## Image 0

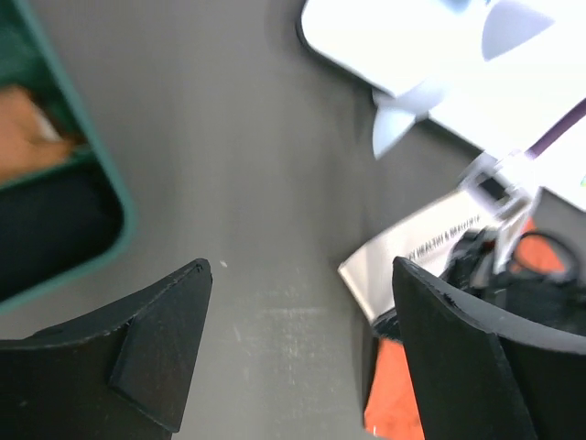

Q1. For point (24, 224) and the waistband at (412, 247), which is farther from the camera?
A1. The more distant is the waistband at (412, 247).

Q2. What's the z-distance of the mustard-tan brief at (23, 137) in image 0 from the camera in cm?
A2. It's about 19.8 cm away.

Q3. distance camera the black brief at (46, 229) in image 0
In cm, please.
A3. 20.4 cm or so.

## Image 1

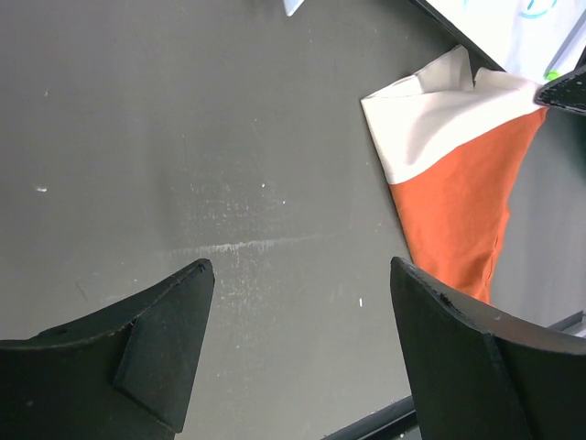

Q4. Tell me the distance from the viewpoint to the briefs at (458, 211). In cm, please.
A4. 36.1 cm, roughly.

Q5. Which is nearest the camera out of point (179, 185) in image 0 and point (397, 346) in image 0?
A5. Point (179, 185) in image 0 is closer to the camera.

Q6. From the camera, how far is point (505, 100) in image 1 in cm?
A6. Somewhere near 28.3 cm.

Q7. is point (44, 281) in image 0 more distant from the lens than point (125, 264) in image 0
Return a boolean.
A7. false

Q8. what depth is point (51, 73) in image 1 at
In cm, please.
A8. It's roughly 18.3 cm from the lens.

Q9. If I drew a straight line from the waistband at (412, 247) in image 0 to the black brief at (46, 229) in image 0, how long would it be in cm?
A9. ~32.3 cm

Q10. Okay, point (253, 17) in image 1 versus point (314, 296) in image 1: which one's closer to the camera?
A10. The nearer one is point (253, 17) in image 1.

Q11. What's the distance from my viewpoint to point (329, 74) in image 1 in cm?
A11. 27.3 cm or so.

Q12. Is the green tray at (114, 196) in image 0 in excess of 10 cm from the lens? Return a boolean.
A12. true

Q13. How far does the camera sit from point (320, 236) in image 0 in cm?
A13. It's about 34.4 cm away.

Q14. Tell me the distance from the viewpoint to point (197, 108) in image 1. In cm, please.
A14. I'd say 22.4 cm.

